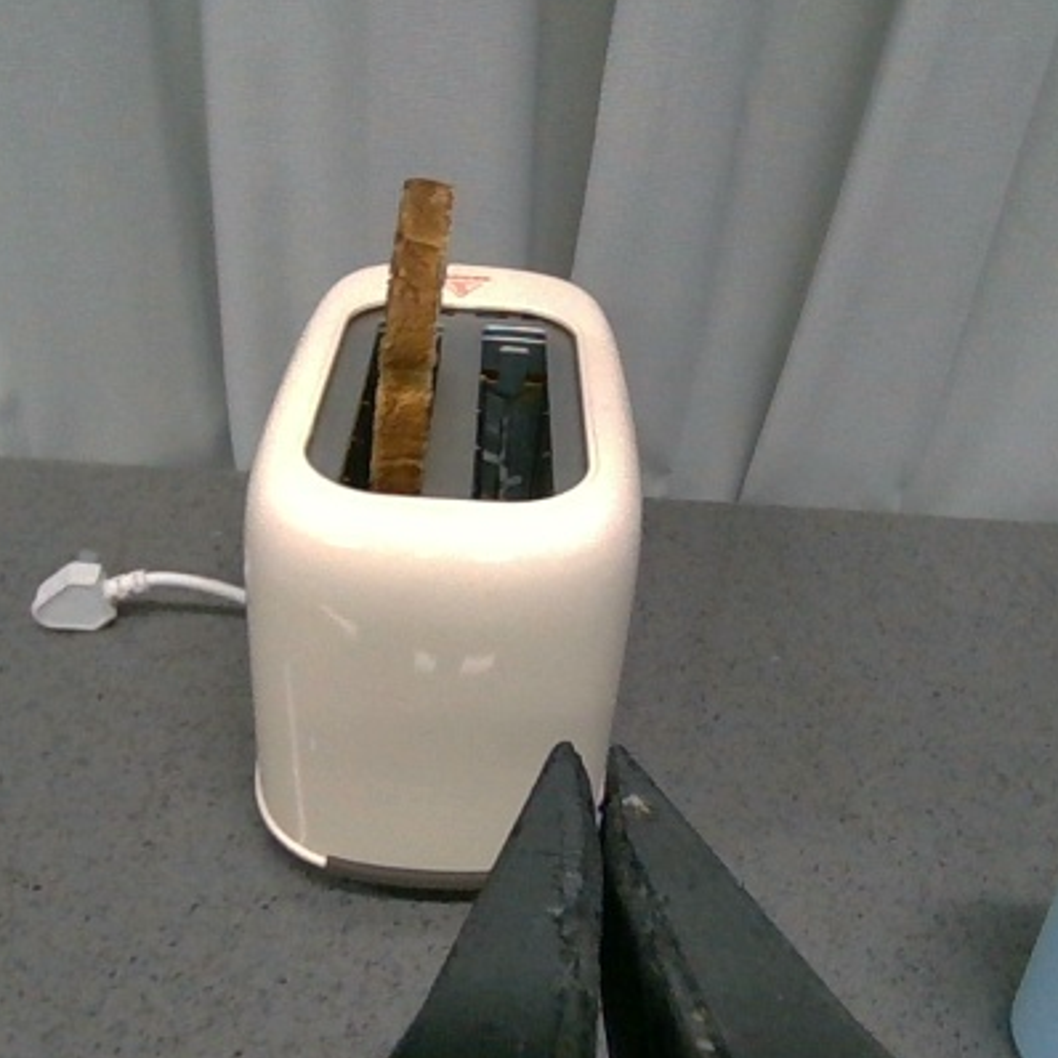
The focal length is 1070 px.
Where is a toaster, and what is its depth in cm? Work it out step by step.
Location: (434, 628)
Edges: (245, 576), (634, 576)
Span in pixels = 634 - 245 = 389 px
Physical span ≈ 12.0 cm
Distance = focal length · physical span / span in pixels = 1070 · 12.0 / 389 = 33.0 cm
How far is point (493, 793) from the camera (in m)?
0.360
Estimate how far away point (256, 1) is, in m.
0.485
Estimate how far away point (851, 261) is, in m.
0.532
